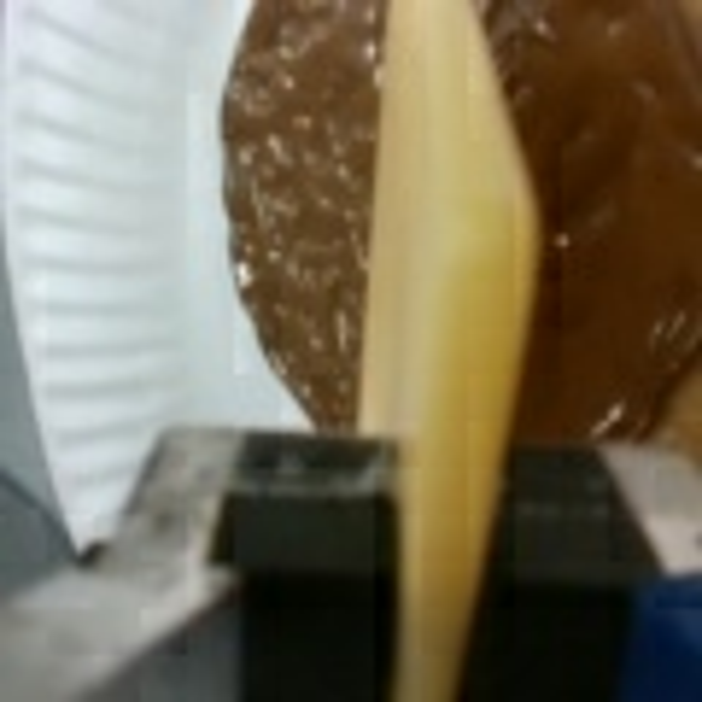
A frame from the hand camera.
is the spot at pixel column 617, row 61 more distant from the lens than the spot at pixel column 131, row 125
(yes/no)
No
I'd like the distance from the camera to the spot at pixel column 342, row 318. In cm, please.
12.2
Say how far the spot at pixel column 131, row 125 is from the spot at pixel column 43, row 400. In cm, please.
6.0
